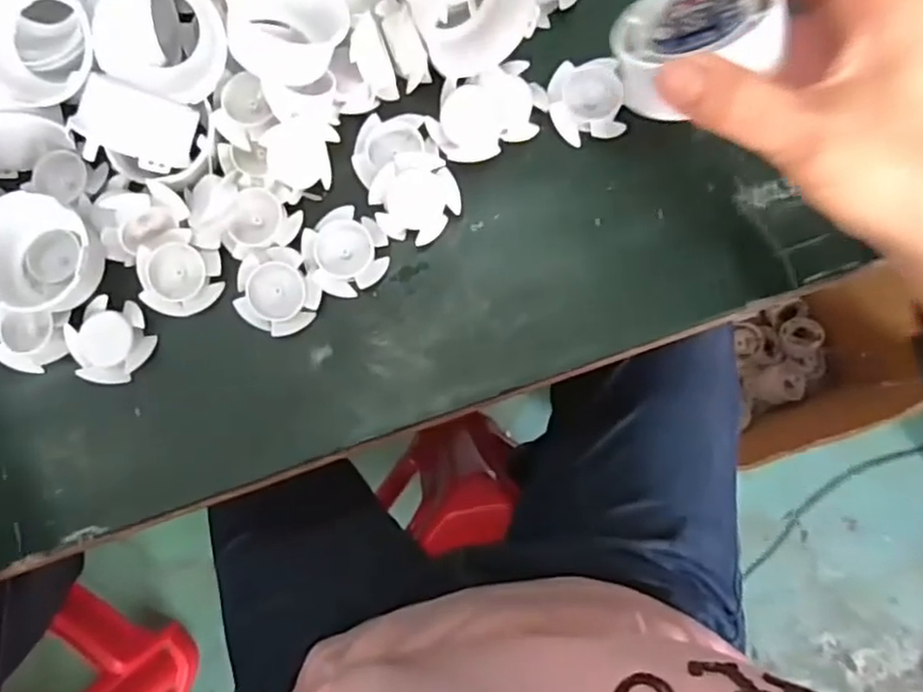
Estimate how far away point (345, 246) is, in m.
0.32
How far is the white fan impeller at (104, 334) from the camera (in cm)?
33.2
